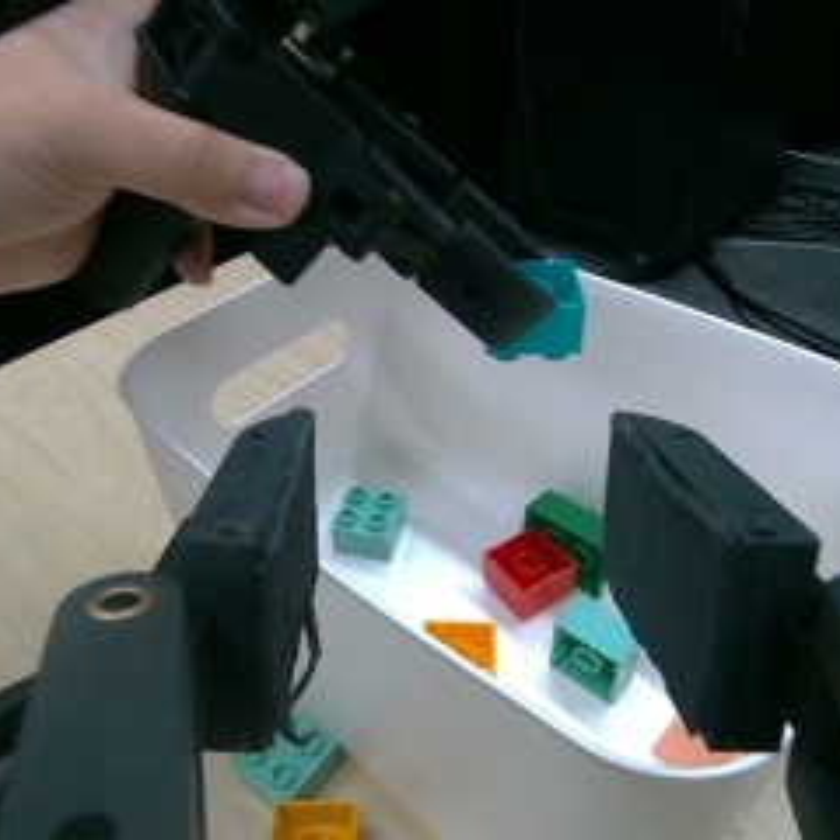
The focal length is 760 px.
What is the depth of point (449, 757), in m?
0.225
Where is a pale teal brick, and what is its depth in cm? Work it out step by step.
Location: (369, 523)
Opposite edges: (361, 558), (376, 486)
Apparent span = √((376 − 361)² + (558 − 486)²) = 74 px
True span ≈ 3.9 cm
Depth = focal length × true span ÷ apparent span = 760 × 3.9 ÷ 74 = 40.1 cm
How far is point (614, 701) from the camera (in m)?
0.324
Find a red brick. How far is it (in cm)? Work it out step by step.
Location: (530, 572)
Opposite edges: (496, 593), (565, 551)
Apparent span = √((565 − 496)² + (593 − 551)²) = 81 px
True span ≈ 3.9 cm
Depth = focal length × true span ÷ apparent span = 760 × 3.9 ÷ 81 = 36.6 cm
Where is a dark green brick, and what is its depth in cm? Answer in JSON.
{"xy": [568, 526], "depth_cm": 36.3}
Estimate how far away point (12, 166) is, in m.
0.186
